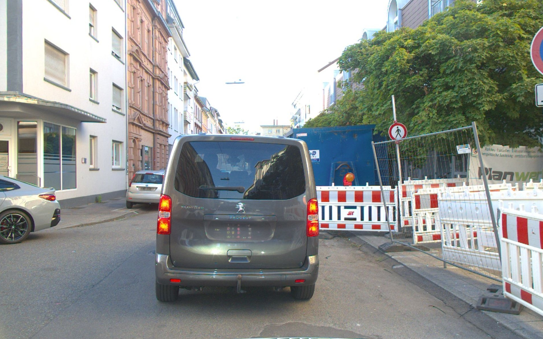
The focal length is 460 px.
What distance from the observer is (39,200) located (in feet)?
32.6

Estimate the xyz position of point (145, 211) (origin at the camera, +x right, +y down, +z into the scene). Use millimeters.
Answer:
(-4834, 1555, 17836)

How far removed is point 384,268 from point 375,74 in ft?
18.4

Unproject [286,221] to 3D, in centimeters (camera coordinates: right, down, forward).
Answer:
(16, 54, 497)

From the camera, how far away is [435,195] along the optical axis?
8748 millimetres

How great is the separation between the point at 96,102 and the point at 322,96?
43.1 metres

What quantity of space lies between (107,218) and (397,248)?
941cm

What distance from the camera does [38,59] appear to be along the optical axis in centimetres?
1529

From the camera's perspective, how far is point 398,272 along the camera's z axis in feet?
23.6

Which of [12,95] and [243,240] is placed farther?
[12,95]

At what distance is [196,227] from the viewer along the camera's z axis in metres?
4.91

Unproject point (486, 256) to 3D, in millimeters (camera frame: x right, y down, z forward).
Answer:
(2901, 1121, 6213)

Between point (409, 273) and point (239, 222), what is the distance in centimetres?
333

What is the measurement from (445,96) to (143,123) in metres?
22.5

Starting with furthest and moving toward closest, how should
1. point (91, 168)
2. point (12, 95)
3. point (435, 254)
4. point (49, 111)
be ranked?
point (91, 168) > point (49, 111) > point (12, 95) > point (435, 254)

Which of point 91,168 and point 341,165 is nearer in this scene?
point 341,165

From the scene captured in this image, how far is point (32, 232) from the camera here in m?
9.90

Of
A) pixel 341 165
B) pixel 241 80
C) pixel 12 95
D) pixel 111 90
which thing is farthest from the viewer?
pixel 241 80

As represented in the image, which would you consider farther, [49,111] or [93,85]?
[93,85]

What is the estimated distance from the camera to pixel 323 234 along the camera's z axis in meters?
5.16

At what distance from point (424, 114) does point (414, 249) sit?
2.83 metres

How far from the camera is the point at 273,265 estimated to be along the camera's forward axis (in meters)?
4.86

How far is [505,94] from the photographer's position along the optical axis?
365 inches
